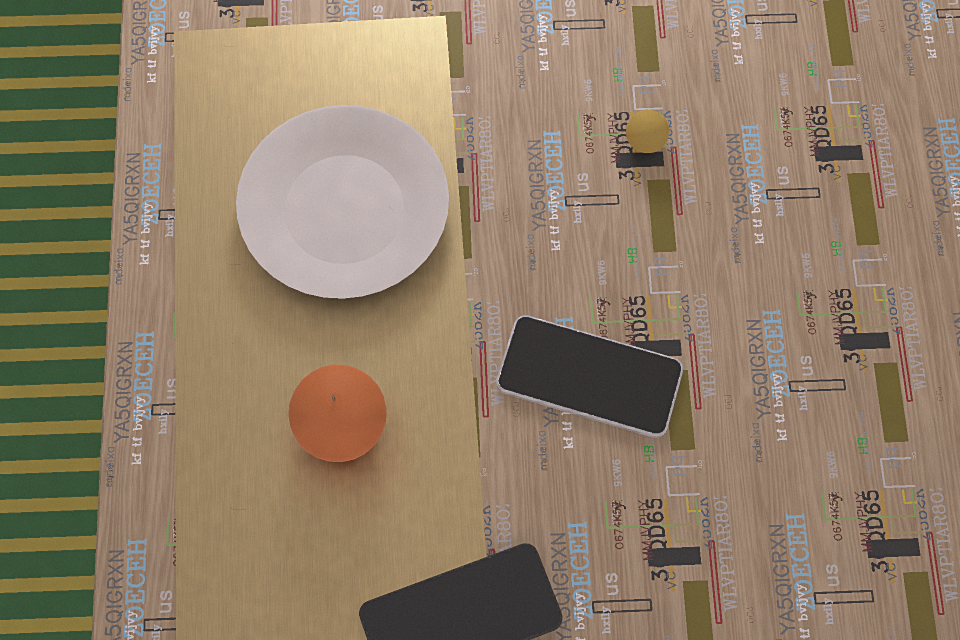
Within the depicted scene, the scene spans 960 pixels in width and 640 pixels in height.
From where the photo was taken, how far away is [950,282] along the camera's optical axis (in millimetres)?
1357

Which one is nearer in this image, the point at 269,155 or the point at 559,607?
the point at 559,607

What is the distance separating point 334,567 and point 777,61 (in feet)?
2.078

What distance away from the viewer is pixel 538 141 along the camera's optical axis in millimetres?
1402

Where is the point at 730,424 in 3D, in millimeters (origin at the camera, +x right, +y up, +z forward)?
(218, -91, 1308)

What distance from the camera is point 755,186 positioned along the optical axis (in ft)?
4.554

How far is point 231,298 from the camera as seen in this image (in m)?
1.342

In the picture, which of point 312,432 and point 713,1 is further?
point 713,1

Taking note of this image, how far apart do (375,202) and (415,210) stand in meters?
0.038

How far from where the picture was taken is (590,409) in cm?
130.3

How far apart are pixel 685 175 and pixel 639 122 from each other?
0.068m

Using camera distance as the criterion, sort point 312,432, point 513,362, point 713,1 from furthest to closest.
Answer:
point 713,1 → point 513,362 → point 312,432

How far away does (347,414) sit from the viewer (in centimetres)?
122.9

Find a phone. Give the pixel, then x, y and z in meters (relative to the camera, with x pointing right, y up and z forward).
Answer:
[590, 376], at (0.097, -0.049, 1.313)

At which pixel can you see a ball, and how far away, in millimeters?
[647, 131], 1365 millimeters

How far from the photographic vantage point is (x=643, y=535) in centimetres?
127.3

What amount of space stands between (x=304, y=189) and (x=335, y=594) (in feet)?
1.220

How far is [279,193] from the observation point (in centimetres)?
137.1

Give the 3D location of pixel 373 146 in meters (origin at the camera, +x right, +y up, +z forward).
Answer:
(-0.098, 0.160, 1.387)
